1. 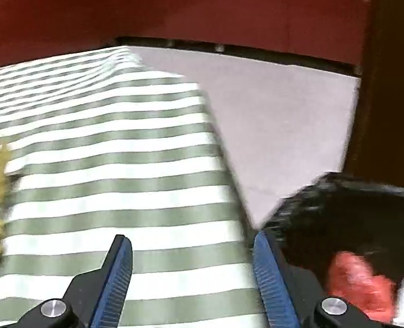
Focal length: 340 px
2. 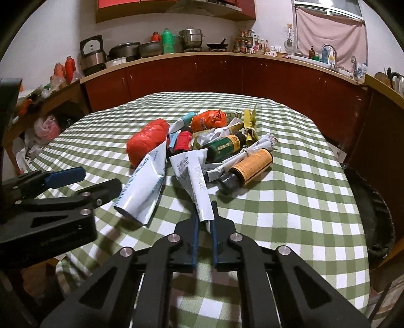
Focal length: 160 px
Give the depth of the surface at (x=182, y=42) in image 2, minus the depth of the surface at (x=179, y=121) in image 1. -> 41.8 inches
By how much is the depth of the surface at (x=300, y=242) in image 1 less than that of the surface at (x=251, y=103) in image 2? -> 5.3 inches
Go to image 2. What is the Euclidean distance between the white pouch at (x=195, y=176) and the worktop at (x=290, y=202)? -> 3.9 inches
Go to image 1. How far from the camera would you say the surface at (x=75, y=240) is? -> 7.0 inches
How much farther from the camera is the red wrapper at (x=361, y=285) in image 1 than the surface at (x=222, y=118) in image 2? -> 2.1 inches
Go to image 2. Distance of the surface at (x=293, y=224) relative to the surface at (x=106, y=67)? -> 58.3 inches
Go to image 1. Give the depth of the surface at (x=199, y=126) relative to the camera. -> 10.2 inches
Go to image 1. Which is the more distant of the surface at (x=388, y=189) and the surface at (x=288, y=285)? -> the surface at (x=388, y=189)
